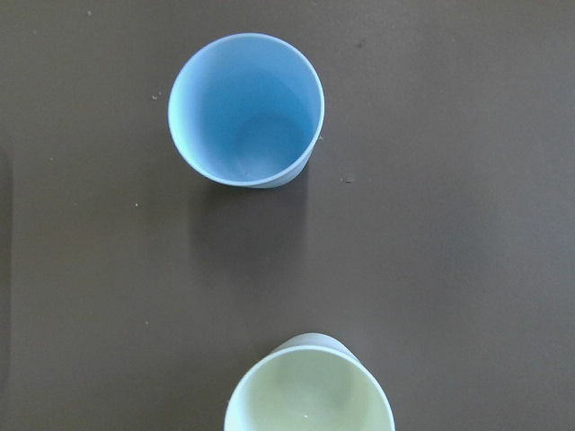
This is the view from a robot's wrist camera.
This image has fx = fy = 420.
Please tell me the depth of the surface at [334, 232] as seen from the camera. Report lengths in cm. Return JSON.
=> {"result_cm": 27.5}
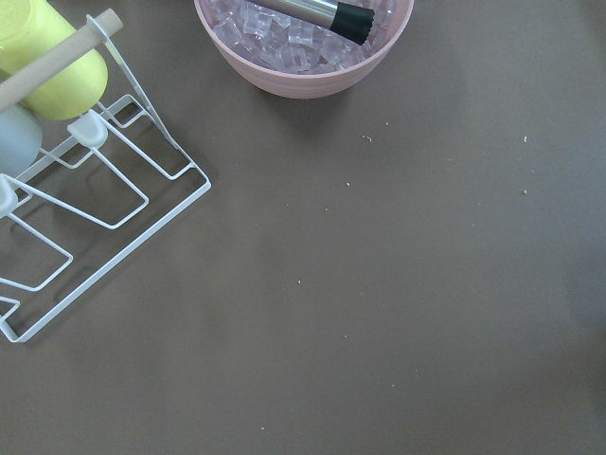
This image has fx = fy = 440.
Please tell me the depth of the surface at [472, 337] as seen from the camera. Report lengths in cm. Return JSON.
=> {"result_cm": 41.0}
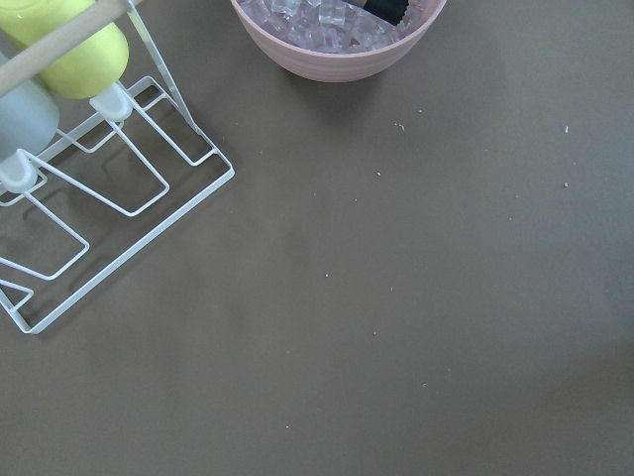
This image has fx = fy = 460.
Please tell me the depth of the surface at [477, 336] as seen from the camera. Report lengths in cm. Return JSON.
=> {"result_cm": 40.7}
